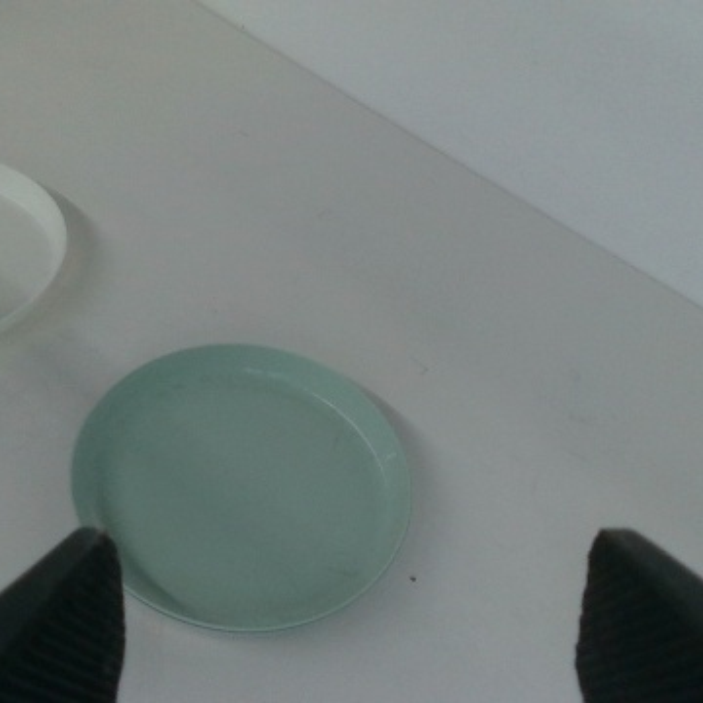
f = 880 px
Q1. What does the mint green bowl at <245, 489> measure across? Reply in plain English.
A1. The real width of the mint green bowl at <245, 489> is roughly 18.5 cm.

